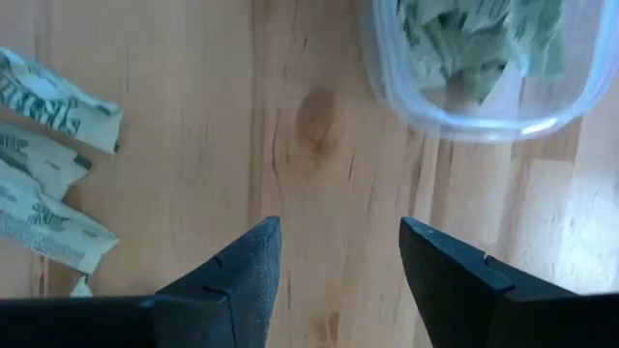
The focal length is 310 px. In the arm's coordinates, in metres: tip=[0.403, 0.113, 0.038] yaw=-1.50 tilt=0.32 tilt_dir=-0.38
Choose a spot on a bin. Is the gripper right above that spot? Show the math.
Bin: pixel (484, 77)
Where the gripper would land: (322, 207)
Error right in the picture ≈ 0.080 m
Error up in the picture ≈ 0.064 m
Picture right, in the arm's axes = (cos(yaw), sin(yaw)) = (cos(-1.50), sin(-1.50)) = (0.071, -0.997)
Picture up, in the arm's axes = (-sin(yaw), cos(yaw)) = (0.997, 0.071)
Move = error right × picture right + error up × picture up = 0.080 × (0.071, -0.997) + 0.064 × (0.997, 0.071) = (0.069, -0.075) m
Goal = tip + move = (0.403, 0.113) + (0.069, -0.075) = (0.472, 0.038) m
Length of the move = √(0.069² + (-0.075)²) = 0.102 m
Lined up (within 0.02 m)? 0.102 ≥ 0.02, so no
